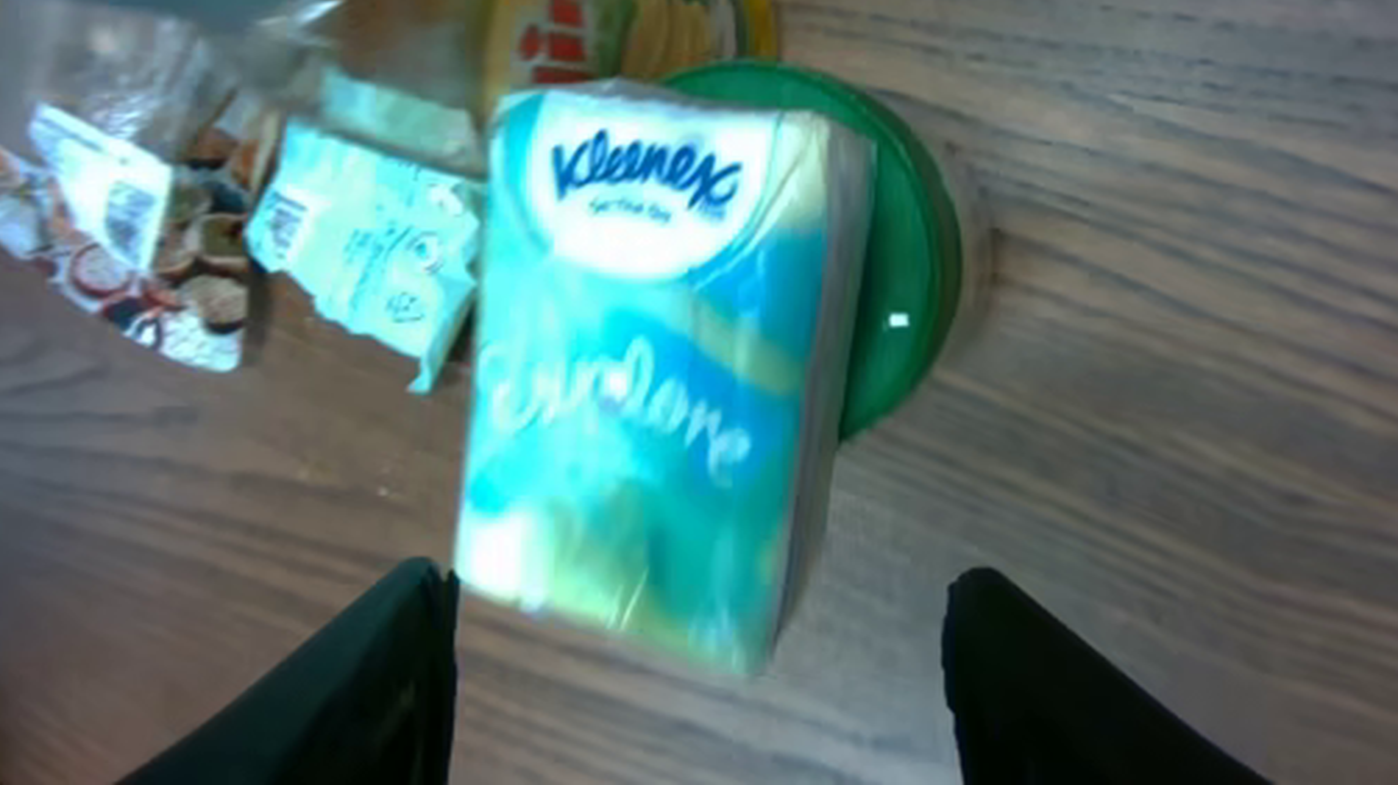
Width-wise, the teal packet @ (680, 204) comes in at 52 millimetres.
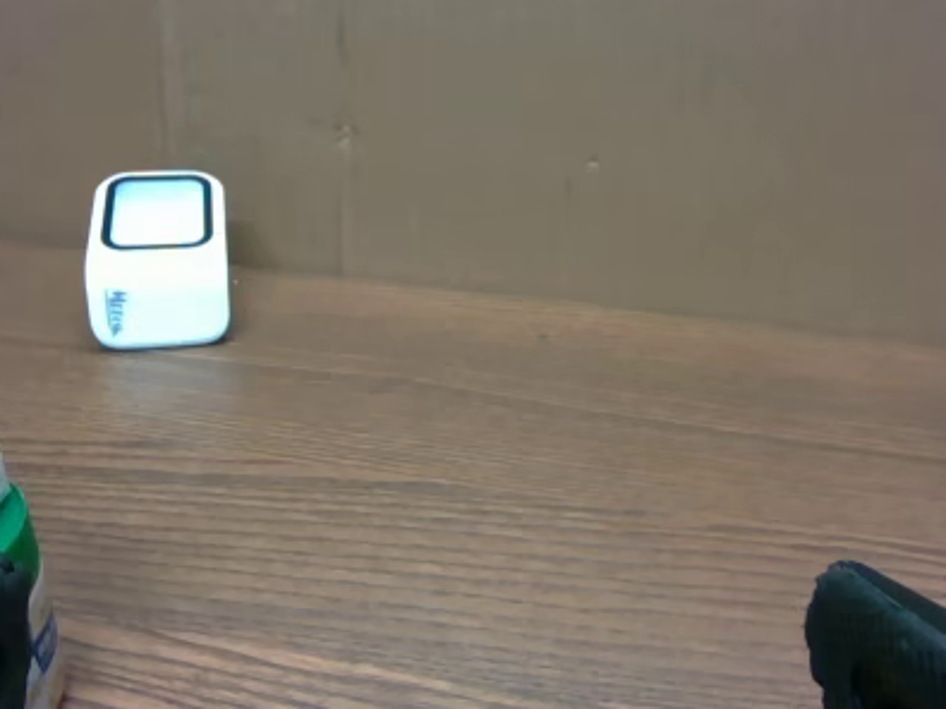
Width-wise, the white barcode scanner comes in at 87 millimetres.
